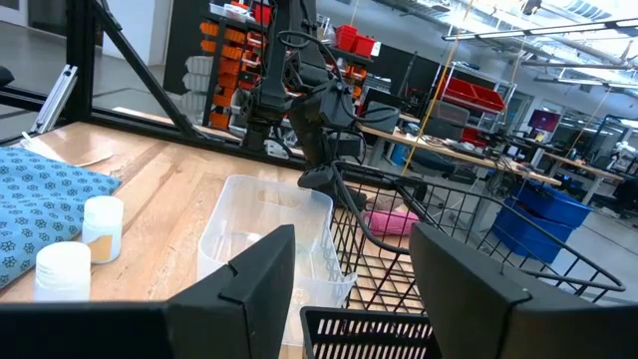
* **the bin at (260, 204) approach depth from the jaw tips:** 31.3 cm
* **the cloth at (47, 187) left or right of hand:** Left
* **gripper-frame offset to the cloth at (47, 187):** Left by 32.5 cm, then down by 8.0 cm, then forward by 24.4 cm
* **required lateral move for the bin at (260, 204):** Left
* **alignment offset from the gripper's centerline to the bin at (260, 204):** Left by 9.4 cm, then down by 13.3 cm
